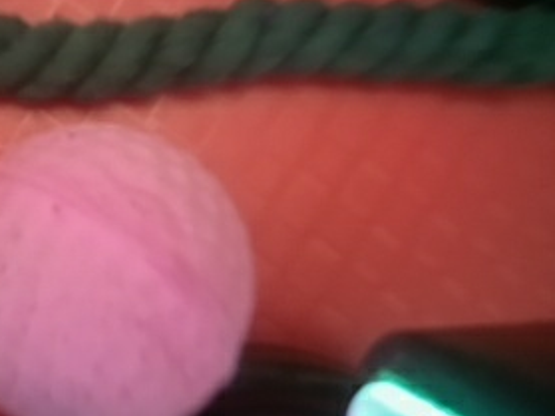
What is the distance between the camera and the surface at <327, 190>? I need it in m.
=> I'd estimate 0.118 m.
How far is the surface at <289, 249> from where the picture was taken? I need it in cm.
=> The depth is 11.6 cm.
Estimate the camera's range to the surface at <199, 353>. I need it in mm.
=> The surface at <199, 353> sits about 77 mm away.
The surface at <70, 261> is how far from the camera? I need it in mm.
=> About 71 mm.
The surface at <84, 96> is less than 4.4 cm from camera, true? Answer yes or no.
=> no
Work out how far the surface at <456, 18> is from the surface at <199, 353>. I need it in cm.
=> The distance is about 6.9 cm.
